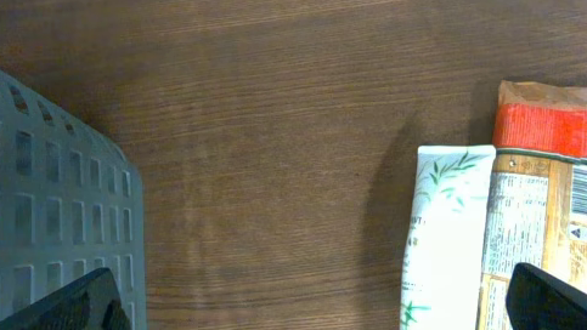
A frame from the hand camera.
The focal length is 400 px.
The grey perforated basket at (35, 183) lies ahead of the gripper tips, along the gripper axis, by 115 mm.
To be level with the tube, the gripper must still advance 160 mm.
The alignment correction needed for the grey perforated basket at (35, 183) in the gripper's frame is 155 mm left and 40 mm down.
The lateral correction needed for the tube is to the right.
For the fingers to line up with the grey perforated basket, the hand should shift 155 mm left.
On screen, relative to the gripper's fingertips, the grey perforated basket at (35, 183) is higher.
